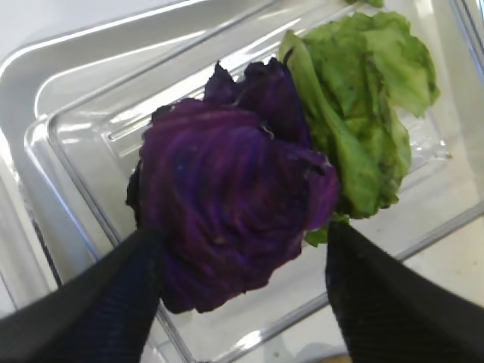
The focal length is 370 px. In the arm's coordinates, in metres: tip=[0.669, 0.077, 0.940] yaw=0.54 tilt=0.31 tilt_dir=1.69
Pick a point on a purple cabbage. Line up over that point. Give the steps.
Purple cabbage: at (228, 205)
Spot straight below the gripper: (229, 214)
Error right in the image ≈ -0.001 m
Error up in the image ≈ 0.005 m
Image right, in the arm's axes = (cos(yaw), sin(yaw)) = (cos(0.54), sin(0.54)) = (0.858, 0.514)
Image up, in the arm's axes = (-sin(yaw), cos(yaw)) = (-0.514, 0.858)
Move = error right * image right + error up * image up = -0.001 * (0.858, 0.514) + 0.005 * (-0.514, 0.858) = (-0.003, 0.004) m
New position = tip + move = (0.669, 0.077) + (-0.003, 0.004) = (0.666, 0.081) m
Distance to move = sqrt((-0.003)^2 + 0.004^2) = 0.005 m
Lined up already (within 0.02 m)? 0.005 < 0.02, so yes
